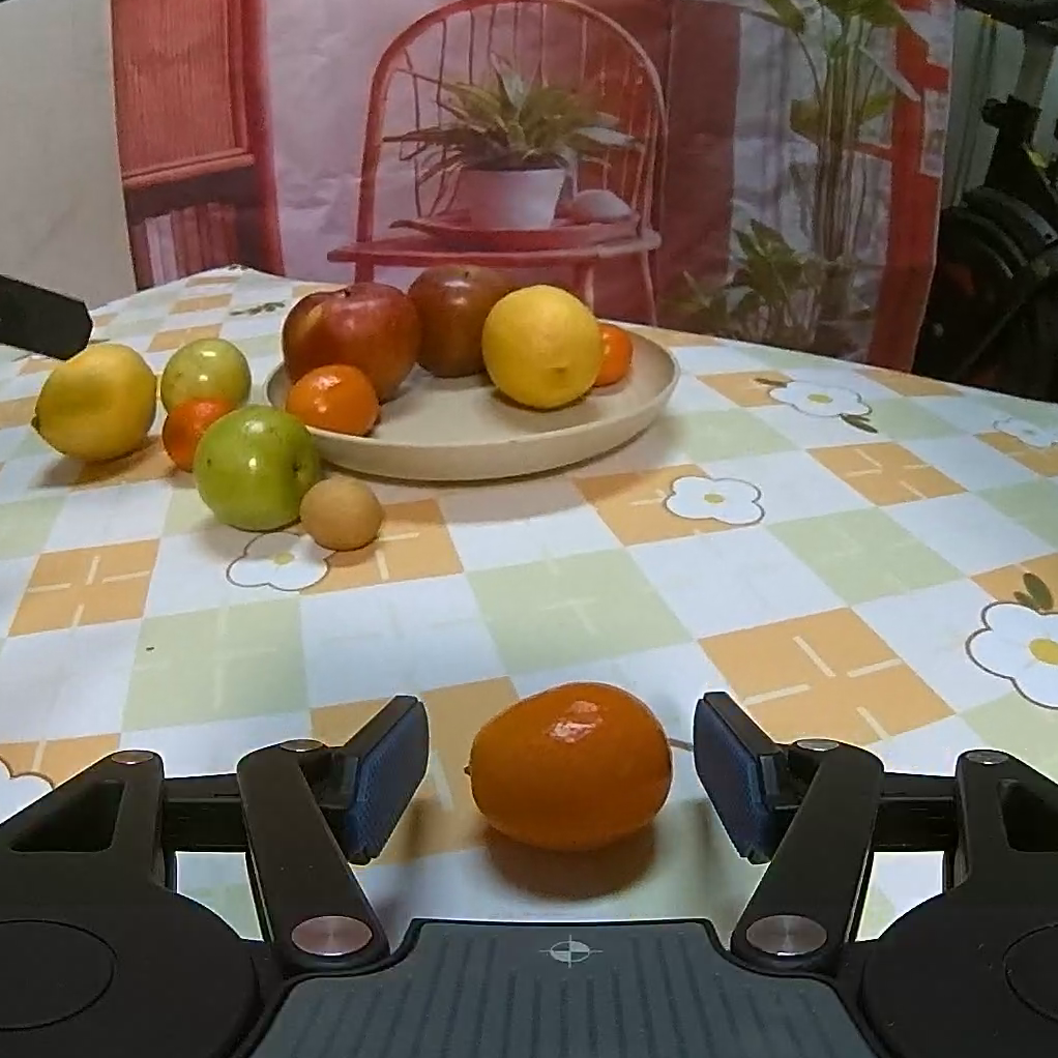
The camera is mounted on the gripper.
Q1. Could the gripper sweep through the whole left half of the photo and hit the red apple at [363, 325]?
A1. Yes.

Q2. To bring the red apple at [363, 325] to the middle of the view, should the image content be dragged right or left?
A2. Right.

